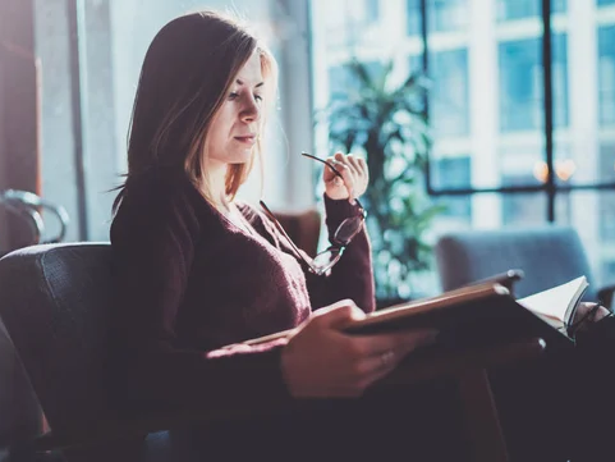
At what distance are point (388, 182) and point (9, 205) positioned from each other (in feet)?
6.56

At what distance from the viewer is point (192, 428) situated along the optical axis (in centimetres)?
110

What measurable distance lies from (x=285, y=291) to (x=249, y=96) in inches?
13.4

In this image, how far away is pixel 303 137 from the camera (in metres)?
4.20

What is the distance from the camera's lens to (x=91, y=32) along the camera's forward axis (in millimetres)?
2385

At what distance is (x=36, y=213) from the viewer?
2049 mm

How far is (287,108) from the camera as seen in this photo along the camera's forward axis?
4.20m

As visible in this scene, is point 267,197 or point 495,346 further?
point 267,197

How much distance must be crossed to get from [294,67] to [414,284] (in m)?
1.41

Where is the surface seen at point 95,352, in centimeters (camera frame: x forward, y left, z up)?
(106, 31, -18)

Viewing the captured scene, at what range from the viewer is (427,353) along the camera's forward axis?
2.87 feet

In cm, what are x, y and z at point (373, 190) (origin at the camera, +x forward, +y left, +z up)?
(358, -33, 20)

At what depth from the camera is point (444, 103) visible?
4.12 meters

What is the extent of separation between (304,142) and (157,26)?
77.9 inches

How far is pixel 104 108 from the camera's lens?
244cm

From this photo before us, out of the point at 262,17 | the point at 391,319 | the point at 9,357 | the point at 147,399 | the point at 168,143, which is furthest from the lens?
the point at 262,17

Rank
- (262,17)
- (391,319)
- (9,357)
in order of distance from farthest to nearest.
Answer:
1. (262,17)
2. (9,357)
3. (391,319)

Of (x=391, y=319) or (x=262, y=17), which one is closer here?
(x=391, y=319)

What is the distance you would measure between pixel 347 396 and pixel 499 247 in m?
1.69

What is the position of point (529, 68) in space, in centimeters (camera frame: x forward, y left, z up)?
(420, -129, 94)

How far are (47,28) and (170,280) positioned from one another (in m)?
1.57

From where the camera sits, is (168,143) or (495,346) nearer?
(495,346)

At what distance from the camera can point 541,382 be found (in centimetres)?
116
